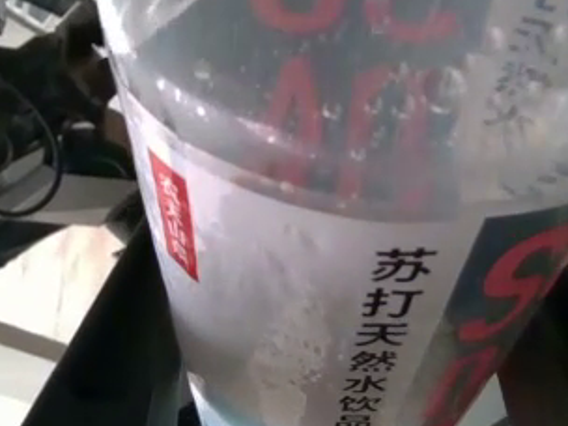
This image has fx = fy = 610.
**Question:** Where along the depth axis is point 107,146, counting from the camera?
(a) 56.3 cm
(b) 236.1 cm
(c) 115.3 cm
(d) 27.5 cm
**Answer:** a

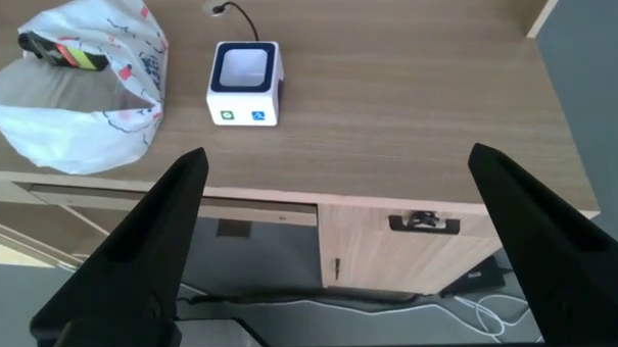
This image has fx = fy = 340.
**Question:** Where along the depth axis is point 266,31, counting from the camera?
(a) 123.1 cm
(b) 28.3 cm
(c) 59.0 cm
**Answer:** c

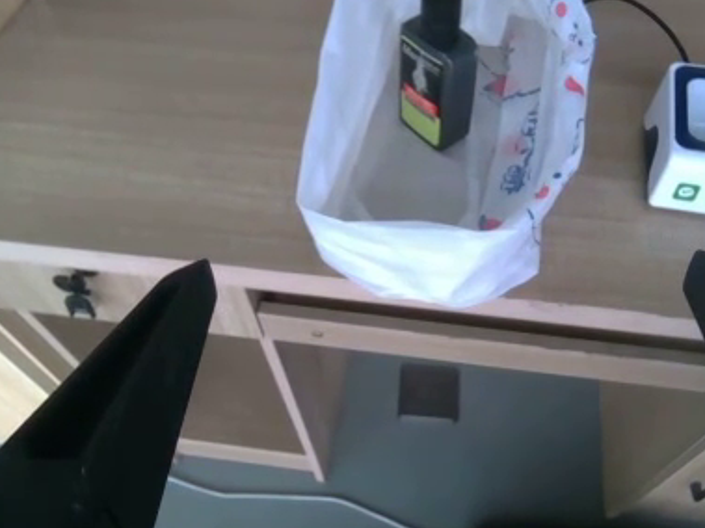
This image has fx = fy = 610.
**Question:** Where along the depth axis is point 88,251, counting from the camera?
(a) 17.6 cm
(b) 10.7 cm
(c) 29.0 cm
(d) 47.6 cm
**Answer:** d

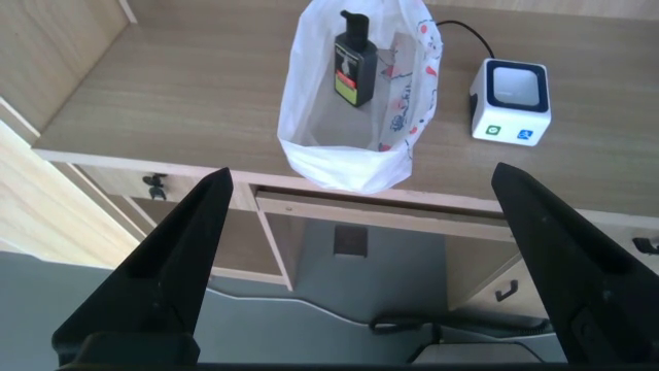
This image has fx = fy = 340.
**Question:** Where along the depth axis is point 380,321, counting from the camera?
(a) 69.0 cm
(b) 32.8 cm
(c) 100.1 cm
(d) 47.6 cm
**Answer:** c

